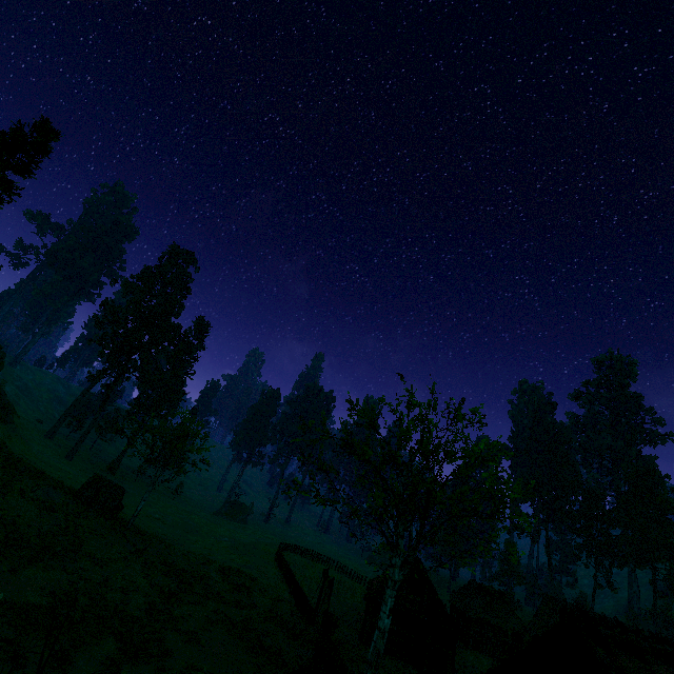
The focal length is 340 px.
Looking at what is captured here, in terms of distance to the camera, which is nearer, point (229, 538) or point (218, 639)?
point (218, 639)

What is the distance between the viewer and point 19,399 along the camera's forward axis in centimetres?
7044

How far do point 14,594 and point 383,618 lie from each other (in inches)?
668

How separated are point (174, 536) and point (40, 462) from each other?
1549cm

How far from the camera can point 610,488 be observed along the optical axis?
239 ft

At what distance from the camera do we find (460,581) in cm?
7531

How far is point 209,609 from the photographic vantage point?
21250 millimetres

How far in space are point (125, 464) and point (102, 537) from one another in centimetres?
5588

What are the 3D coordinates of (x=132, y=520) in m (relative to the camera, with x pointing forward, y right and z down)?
(28.11, -17.09, 15.33)

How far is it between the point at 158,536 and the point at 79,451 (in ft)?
135

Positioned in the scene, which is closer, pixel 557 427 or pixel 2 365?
pixel 2 365

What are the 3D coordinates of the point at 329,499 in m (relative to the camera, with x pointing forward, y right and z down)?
(17.20, -0.40, 8.31)

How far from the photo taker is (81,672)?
1222 centimetres

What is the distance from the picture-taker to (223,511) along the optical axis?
67.4 metres

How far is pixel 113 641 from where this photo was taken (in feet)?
47.4

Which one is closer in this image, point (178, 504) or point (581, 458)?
point (178, 504)

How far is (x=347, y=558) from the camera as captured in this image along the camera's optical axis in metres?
70.8

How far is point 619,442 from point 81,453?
111 m

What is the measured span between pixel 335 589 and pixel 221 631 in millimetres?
33593

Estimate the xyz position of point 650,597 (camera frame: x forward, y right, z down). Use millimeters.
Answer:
(75188, 69901, 58153)

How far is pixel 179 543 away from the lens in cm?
3453

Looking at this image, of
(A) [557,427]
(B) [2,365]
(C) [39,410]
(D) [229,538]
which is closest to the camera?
(B) [2,365]

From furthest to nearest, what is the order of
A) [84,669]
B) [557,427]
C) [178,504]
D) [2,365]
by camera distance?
1. [557,427]
2. [178,504]
3. [2,365]
4. [84,669]
